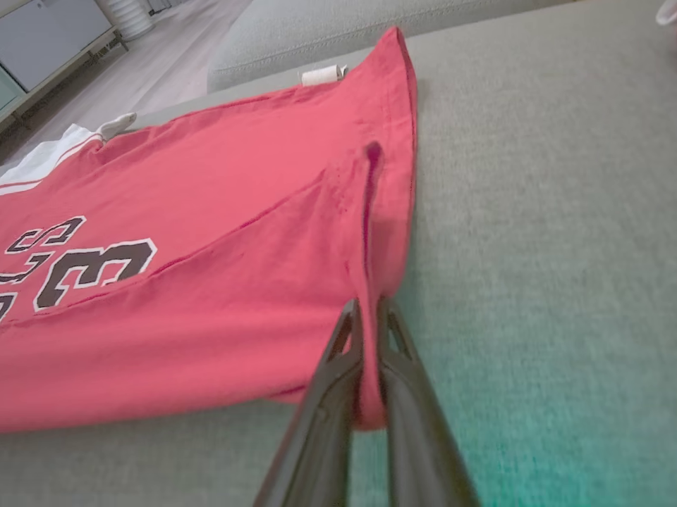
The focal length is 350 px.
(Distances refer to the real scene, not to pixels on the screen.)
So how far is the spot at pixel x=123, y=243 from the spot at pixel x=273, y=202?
Just about 93 millimetres.
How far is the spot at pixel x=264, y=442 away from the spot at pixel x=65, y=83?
Roughly 3274 millimetres.
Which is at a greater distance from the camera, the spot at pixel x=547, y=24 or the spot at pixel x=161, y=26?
That's the spot at pixel x=161, y=26.
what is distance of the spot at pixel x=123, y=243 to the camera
Maybe 204 millimetres.
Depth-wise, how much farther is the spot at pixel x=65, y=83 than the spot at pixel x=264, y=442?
The spot at pixel x=65, y=83 is farther by 2416 millimetres.
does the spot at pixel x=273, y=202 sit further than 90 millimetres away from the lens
yes
